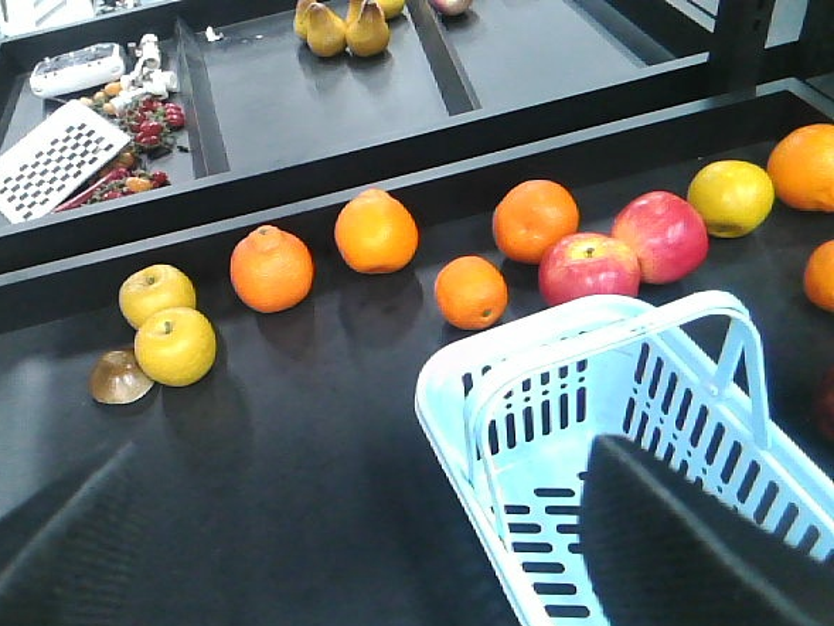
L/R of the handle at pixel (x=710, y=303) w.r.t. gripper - Right
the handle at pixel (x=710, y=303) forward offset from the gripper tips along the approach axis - 10.1 inches
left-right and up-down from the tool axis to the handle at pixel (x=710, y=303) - 7.6 inches to the right, 2.6 inches down
